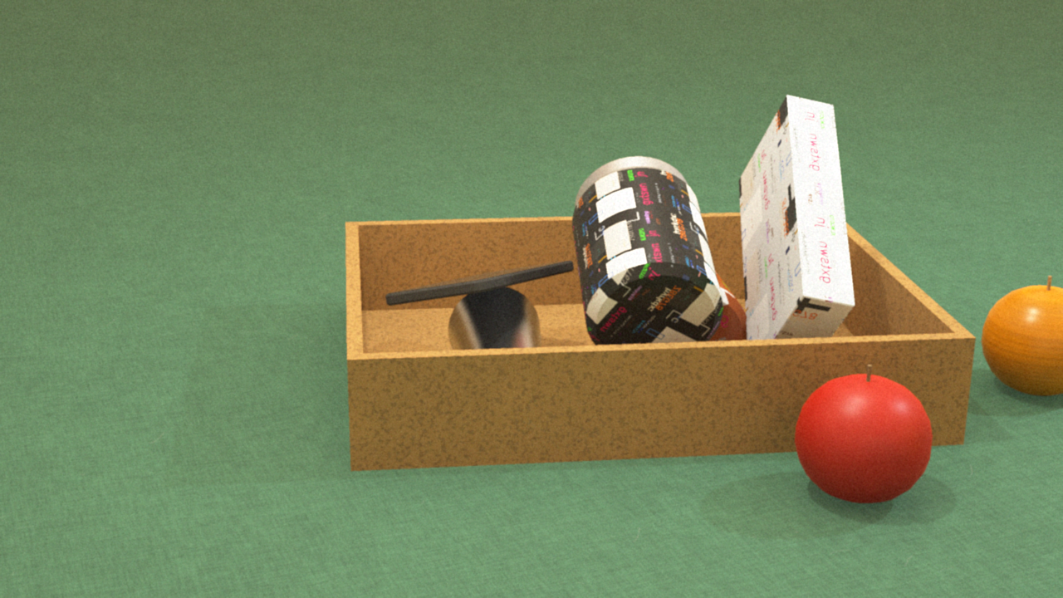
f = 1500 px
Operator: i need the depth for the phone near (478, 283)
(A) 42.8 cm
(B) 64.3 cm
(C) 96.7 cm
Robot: C
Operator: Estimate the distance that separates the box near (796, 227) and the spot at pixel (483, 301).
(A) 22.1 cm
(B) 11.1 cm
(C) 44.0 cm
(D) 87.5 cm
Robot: A
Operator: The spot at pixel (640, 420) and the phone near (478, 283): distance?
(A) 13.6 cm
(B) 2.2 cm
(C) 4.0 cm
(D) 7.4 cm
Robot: A
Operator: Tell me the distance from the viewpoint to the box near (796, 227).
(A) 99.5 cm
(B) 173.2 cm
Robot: A
